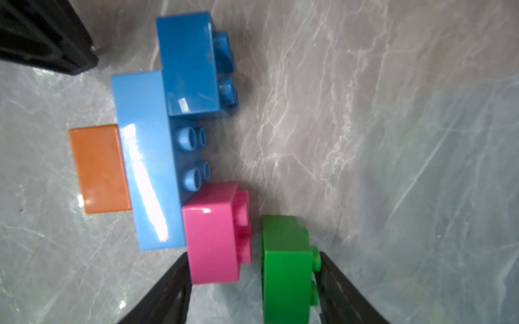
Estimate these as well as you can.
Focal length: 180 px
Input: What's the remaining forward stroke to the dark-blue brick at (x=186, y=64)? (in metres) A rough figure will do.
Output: 0.01 metres
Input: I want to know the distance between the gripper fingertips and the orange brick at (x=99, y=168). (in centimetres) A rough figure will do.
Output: 8 centimetres
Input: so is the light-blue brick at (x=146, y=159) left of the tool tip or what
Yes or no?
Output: yes
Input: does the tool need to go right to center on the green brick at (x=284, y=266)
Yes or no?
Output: yes
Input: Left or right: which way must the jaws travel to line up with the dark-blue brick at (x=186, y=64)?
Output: left
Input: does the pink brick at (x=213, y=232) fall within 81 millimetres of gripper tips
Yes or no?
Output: yes
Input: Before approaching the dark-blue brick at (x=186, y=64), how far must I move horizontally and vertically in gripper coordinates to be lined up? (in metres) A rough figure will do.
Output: left: 0.02 metres; up: 0.09 metres
